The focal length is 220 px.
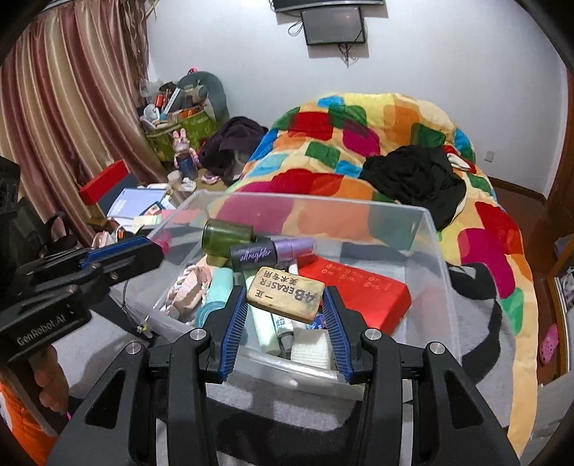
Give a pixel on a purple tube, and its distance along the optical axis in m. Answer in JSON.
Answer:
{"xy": [273, 251], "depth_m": 0.213}

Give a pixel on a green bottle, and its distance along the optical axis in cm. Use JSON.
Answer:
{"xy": [226, 235], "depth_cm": 22.9}

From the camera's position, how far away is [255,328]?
0.189 metres

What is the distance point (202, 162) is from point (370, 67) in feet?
4.181

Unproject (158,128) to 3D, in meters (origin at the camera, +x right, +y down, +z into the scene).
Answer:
(-1.018, -0.903, 1.462)

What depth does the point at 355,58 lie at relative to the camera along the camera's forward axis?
42.47 inches

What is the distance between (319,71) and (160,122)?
1323 millimetres

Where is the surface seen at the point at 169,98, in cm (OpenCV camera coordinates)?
(-96.6, -119.2, 143.7)

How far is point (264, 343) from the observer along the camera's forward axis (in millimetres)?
162

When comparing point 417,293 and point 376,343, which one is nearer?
point 376,343

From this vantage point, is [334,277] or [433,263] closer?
[433,263]

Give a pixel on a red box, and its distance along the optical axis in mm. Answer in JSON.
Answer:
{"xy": [359, 290], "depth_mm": 180}

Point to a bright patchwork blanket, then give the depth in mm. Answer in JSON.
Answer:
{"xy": [359, 151], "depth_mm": 655}

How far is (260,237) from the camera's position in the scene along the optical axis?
24.7cm

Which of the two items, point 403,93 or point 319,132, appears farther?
point 403,93

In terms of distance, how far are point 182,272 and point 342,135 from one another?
64.9cm

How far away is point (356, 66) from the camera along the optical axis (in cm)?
111.8

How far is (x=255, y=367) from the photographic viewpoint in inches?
4.84

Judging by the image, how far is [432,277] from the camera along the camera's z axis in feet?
0.448

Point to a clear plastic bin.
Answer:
(436, 287)

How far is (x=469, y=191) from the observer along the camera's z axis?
1.437 ft

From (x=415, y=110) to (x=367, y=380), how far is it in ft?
2.774
